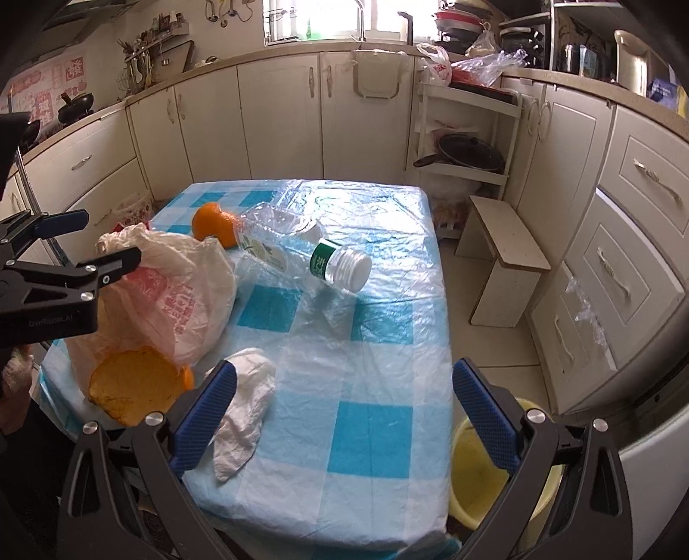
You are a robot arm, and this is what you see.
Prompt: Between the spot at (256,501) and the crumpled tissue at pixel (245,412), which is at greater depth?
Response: the crumpled tissue at pixel (245,412)

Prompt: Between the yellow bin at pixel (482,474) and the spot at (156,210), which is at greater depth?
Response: the spot at (156,210)

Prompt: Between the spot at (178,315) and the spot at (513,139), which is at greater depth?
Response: the spot at (513,139)

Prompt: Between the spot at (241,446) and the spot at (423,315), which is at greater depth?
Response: the spot at (423,315)

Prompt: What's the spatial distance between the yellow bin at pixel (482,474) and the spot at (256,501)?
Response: 455 mm

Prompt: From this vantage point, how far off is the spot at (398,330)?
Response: 235 mm

